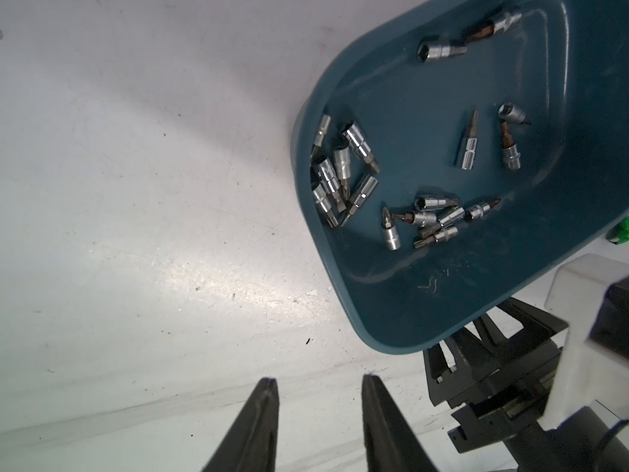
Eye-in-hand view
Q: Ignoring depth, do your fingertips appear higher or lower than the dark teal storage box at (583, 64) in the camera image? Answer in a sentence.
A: In the camera image, the fingertips appear lower than the dark teal storage box at (583, 64).
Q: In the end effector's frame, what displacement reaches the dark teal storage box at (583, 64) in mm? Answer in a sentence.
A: The fingertips need to go 202 mm to the right, 105 mm up and 160 mm forward.
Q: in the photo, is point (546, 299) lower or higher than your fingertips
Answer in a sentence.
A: In the photo, point (546, 299) appears higher than the fingertips.
